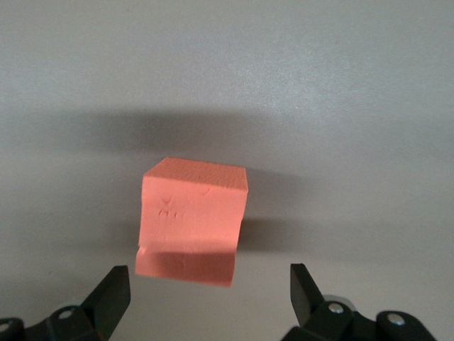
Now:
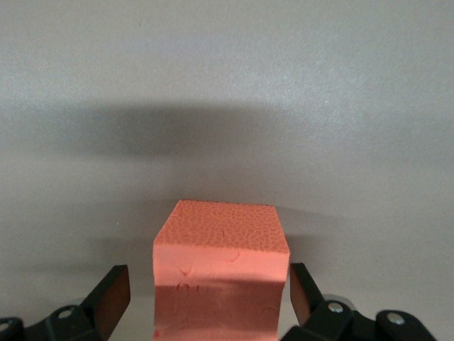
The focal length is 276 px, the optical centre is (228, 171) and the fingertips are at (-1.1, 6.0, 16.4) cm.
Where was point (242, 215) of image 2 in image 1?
[217, 169]
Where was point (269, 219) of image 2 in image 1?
[238, 174]
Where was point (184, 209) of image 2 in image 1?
[170, 162]
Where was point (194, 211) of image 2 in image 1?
[178, 163]
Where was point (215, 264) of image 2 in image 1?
[190, 196]
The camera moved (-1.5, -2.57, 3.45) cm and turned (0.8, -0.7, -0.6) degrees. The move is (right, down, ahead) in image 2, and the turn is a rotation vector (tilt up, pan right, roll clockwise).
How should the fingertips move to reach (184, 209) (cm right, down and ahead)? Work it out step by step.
Same point in image 1: (170, 162)
Lens distortion: small
Without the rotation = (170, 162) rotated by (-0.8, 0.7, 0.6) degrees = (174, 165)
Parallax in y = 165 − 209 = -44 px
Pixels from centre = 165 − 171 = -6 px
Depth = (focal length × move down − pixels from centre × move ahead) ÷ parallax = (276 × (-2.57) − (-6) × 3.45) ÷ (-44) = (-709.32 − (-20.7)) ÷ (-44) = -688.62 ÷ (-44) = 15.7 cm
Right of the camera = (x − centre x) × depth ÷ focal length = (184 − 228) × 15.7 ÷ 276 = -2.5 cm
Down from the camera = (y − centre y) × depth ÷ focal length = (209 − 171) × 15.7 ÷ 276 = 2.2 cm
Offset = (right, down, depth) − fingertips = (-2.5, 2.2, 15.7) − (-1.1, 6.0, 16.4) = (-1.4, -3.8, -0.7) cm
Between the fingers? no
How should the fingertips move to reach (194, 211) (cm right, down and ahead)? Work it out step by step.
Same point in image 1: (178, 163)
Lens distortion: small
Without the rotation = (178, 163) rotated by (-0.8, 0.7, 0.6) degrees = (182, 166)
Parallax in y = 166 − 211 = -45 px
Pixels from centre = 166 − 171 = -5 px
Depth = (focal length × move down − pixels from centre × move ahead) ÷ parallax = (276 × (-2.57) − (-5) × 3.45) ÷ (-45) = (-709.32 − (-17.25)) ÷ (-45) = -692.07 ÷ (-45) = 15.4 cm
Right of the camera = (x − centre x) × depth ÷ focal length = (194 − 228) × 15.4 ÷ 276 = -1.9 cm
Down from the camera = (y − centre y) × depth ÷ focal length = (211 − 171) × 15.4 ÷ 276 = 2.2 cm
Offset = (right, down, depth) − fingertips = (-1.9, 2.2, 15.4) − (-1.1, 6.0, 16.4) = (-0.8, -3.8, -1.0) cm
Between the fingers? no
